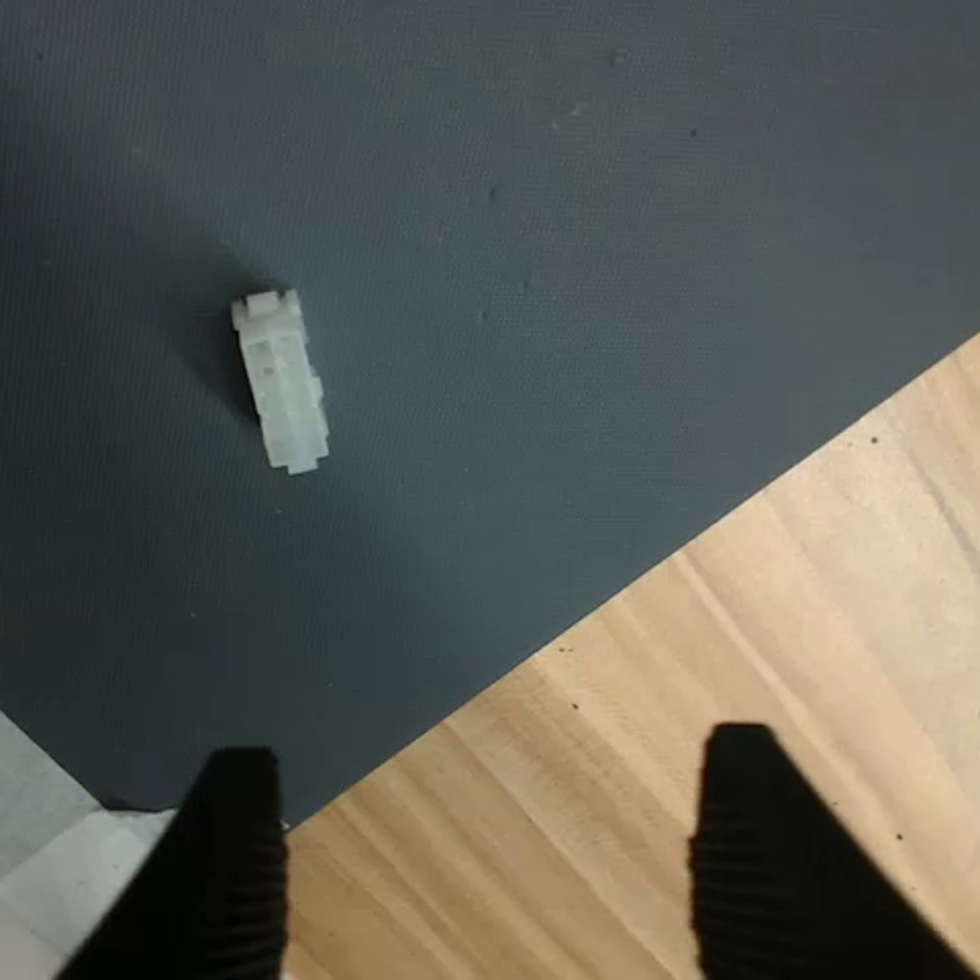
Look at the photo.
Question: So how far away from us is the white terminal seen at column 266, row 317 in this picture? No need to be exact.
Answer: It's 20 cm away.

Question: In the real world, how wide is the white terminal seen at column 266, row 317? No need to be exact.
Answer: Somewhere near 1 cm.

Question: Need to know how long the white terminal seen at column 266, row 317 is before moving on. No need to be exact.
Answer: I make the white terminal seen at column 266, row 317 about 3 cm.

